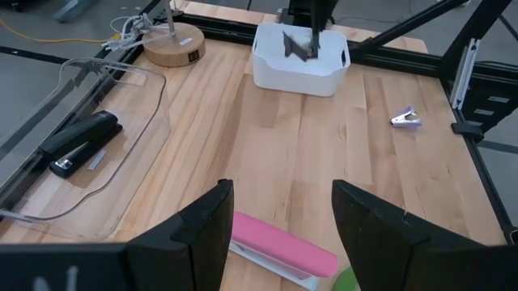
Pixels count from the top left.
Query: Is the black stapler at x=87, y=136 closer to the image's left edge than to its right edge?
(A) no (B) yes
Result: (B)
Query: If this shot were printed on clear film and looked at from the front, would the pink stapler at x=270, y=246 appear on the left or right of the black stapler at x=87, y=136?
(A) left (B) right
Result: (B)
